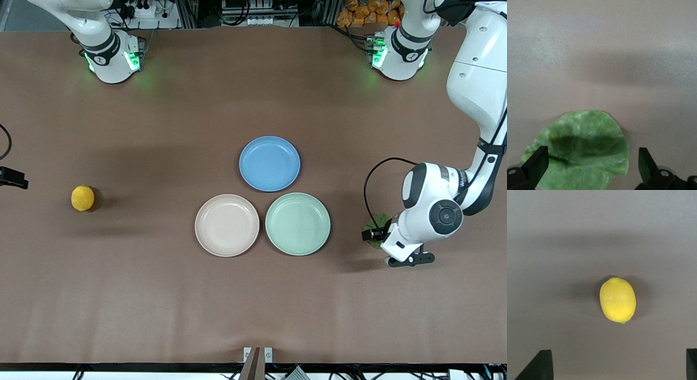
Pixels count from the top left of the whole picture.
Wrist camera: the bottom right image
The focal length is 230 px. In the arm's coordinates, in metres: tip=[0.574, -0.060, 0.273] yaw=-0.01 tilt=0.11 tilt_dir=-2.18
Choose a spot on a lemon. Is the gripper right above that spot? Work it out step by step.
Lemon: pixel (617, 299)
Where the gripper would land: (637, 269)
Gap right in the image ≈ -0.030 m
Gap up in the image ≈ -0.031 m
Image right, in the arm's axes = (cos(yaw), sin(yaw)) = (cos(-0.01), sin(-0.01)) = (1.000, -0.010)
Image up, in the arm's axes = (-sin(yaw), cos(yaw)) = (0.010, 1.000)
Move = gap right · image right + gap up · image up = -0.030 · (1.000, -0.010) + (-0.031) · (0.010, 1.000) = (-0.030, -0.031) m
New position = tip + move = (0.574, -0.060) + (-0.030, -0.031) = (0.544, -0.091) m
Length of the move = √((-0.030)² + (-0.031)²) = 0.043 m
Lined up (within 0.02 m)? 0.043 ≥ 0.02, so no
